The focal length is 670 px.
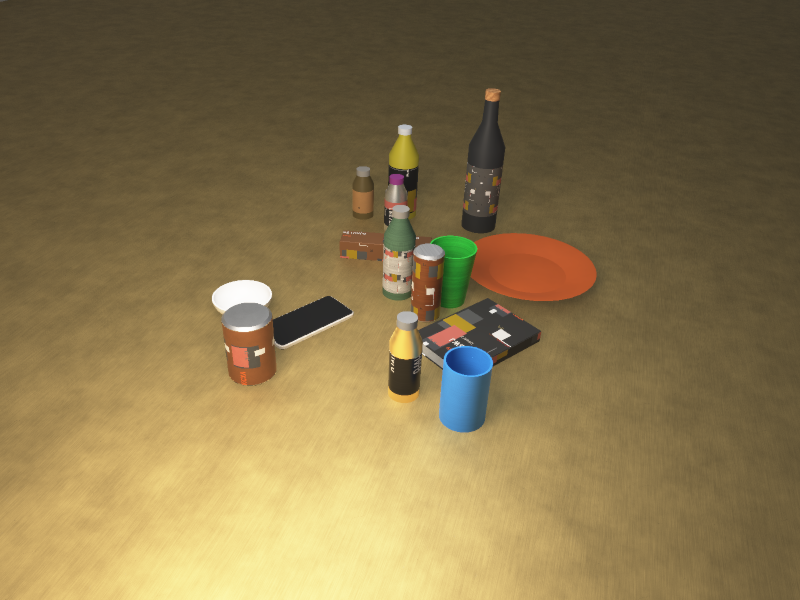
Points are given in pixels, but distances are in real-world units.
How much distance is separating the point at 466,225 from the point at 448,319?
38.4 centimetres

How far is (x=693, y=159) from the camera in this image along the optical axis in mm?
1898

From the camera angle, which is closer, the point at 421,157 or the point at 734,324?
the point at 734,324

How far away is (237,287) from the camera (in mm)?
1217

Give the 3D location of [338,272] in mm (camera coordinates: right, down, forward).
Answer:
(-121, -54, 1317)

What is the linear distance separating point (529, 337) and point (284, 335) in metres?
0.410

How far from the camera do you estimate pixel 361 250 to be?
53.15 inches

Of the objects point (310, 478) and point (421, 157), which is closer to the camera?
point (310, 478)

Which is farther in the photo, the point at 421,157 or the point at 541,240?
the point at 421,157

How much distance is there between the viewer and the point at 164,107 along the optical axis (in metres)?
2.110

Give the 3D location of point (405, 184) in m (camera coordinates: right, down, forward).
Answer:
(0.012, -0.253, 1.469)

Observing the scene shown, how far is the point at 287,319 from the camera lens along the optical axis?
1.165m

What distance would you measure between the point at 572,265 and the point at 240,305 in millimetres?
682

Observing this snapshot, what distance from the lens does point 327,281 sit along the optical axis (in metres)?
1.288

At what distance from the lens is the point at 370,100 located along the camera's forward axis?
2246 millimetres

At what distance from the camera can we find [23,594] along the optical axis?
732 mm

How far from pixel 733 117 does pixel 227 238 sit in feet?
5.743
